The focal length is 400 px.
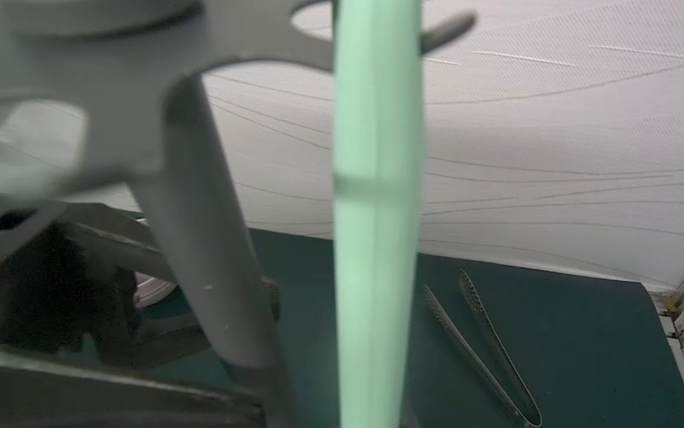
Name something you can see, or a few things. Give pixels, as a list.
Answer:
- spatula (374, 185)

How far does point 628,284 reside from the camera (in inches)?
19.97

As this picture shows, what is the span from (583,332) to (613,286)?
9.1cm

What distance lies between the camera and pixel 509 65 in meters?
0.38

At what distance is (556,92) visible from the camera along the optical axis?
0.39 meters

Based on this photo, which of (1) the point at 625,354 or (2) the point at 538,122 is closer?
(2) the point at 538,122

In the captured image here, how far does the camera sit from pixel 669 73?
0.35 m

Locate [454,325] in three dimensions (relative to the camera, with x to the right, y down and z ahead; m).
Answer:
(0.141, 0.129, 0.481)

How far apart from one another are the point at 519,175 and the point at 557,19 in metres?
0.16

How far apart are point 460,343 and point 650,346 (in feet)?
0.73

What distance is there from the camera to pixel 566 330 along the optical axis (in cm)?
46.7

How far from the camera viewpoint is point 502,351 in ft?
1.46

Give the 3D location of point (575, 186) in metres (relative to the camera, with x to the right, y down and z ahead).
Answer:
(0.267, -0.029, 0.441)

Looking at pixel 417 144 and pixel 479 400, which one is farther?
pixel 479 400

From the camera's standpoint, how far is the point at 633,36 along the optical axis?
13.37 inches

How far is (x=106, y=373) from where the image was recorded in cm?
9.8

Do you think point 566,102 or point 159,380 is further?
point 566,102

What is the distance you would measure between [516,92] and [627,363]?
1.033ft
